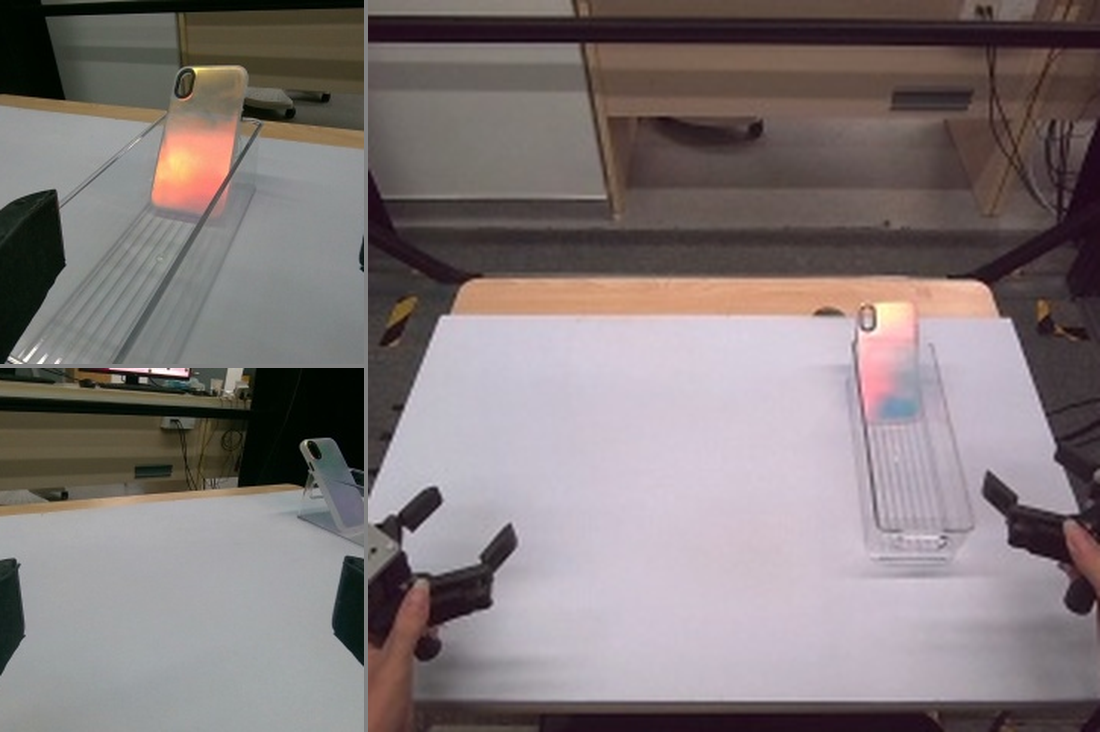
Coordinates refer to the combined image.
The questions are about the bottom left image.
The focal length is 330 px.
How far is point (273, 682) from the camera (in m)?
0.22
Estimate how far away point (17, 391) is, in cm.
123.3
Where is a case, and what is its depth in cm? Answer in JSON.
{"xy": [334, 484], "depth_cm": 46.0}
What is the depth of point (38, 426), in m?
1.33
